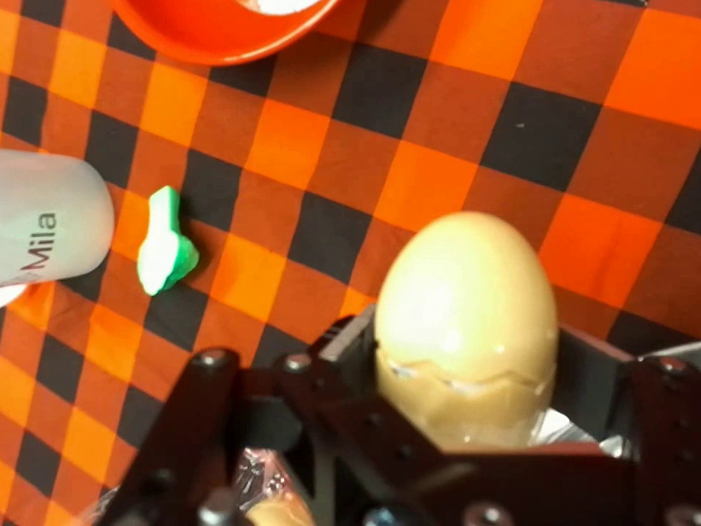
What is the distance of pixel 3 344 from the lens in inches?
15.99

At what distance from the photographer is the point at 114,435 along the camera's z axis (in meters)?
0.373

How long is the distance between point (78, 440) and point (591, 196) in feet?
1.225

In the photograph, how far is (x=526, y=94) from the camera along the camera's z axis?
25.4 cm

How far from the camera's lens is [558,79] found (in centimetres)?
24.9

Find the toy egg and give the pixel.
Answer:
[464,307]

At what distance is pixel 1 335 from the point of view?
0.406m

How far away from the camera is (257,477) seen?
0.298 metres

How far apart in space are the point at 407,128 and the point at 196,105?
13.2 centimetres

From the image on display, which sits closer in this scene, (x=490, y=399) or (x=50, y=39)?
(x=490, y=399)

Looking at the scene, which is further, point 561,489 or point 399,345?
point 399,345

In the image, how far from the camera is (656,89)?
0.235 metres

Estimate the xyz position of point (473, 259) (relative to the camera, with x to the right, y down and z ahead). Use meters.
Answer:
(0.032, -0.001, 0.138)

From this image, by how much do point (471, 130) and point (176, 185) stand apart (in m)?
0.182

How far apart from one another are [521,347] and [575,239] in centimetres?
13.9

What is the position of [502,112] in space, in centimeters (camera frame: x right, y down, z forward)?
(7.3, -7.3, 25.9)

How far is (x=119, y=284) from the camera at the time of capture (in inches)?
14.06
